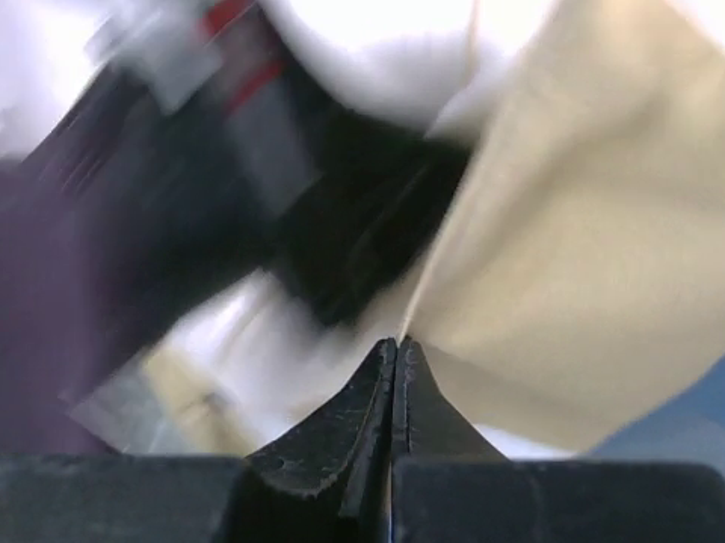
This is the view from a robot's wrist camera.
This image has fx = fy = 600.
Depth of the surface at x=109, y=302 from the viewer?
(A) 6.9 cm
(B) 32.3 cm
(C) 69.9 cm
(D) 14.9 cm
D
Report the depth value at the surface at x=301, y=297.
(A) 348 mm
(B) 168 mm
B
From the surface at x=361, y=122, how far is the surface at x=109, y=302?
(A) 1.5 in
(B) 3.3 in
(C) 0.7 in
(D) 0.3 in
B
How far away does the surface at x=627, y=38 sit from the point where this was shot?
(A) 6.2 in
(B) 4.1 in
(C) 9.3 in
C
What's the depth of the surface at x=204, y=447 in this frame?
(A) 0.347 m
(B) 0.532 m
A
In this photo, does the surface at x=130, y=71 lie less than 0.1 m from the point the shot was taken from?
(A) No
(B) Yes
A
